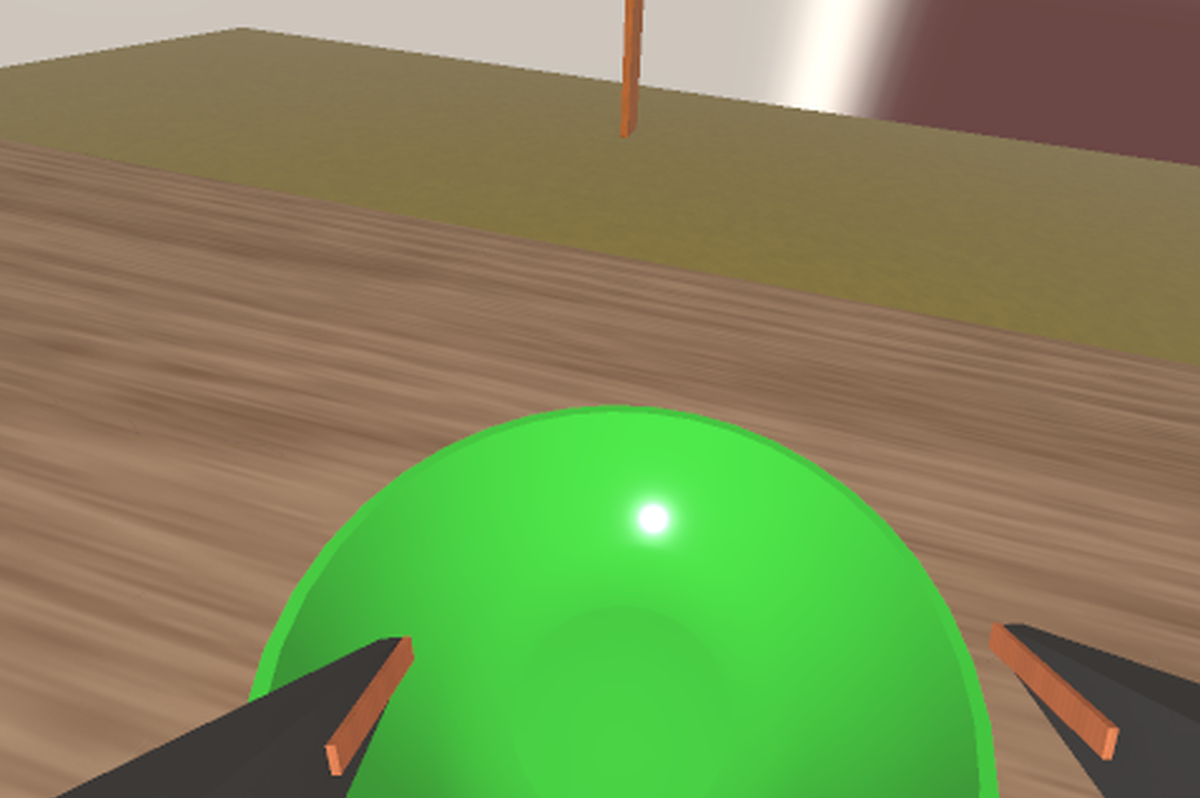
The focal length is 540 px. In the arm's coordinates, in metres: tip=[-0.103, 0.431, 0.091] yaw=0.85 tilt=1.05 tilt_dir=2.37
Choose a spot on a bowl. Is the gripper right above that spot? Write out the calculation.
Bowl: at (628, 734)
Spot straight below the gripper: (673, 728)
Offset right in the image ~ -0.011 m
Offset up in the image ~ -0.002 m
Image right, in the arm's axes = (cos(yaw), sin(yaw)) = (cos(0.85), sin(0.85)) = (0.660, 0.751)
Image up, in the arm's axes = (-sin(yaw), cos(yaw)) = (-0.751, 0.660)
Move = offset right * image right + offset up * image up = -0.011 * (0.660, 0.751) + (-0.002) * (-0.751, 0.660) = (-0.006, -0.010) m
Goal = tip + move = (-0.103, 0.431) + (-0.006, -0.010) = (-0.109, 0.421) m
Length of the move = sqrt((-0.006)**2 + (-0.010)**2) = 0.012 m
Lined up (within 0.02 m)? 0.012 < 0.02, so yes
